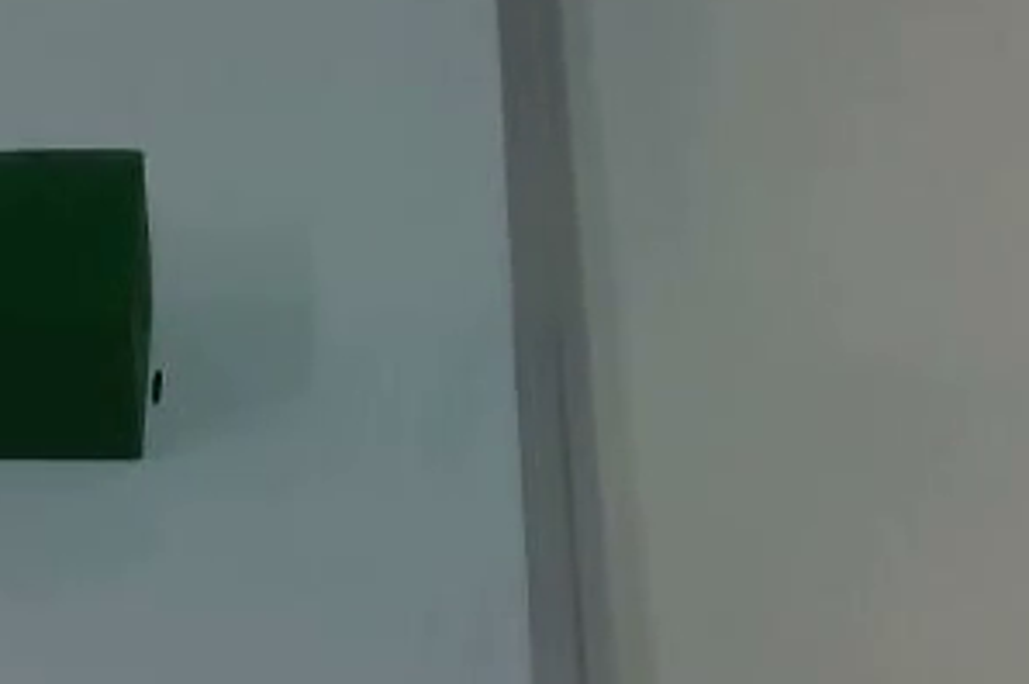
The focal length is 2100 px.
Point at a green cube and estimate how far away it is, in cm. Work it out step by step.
Position in the image: (22, 281)
Opposite edges: (22, 153), (22, 457)
Size in the image = 457 - 153 = 304 px
Real size ≈ 6.6 cm
Distance from the camera = focal length · real size / size in the image = 2100 · 6.6 / 304 = 45.6 cm
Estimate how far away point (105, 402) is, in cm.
44.1
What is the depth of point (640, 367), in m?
0.473
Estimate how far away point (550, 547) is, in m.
0.440
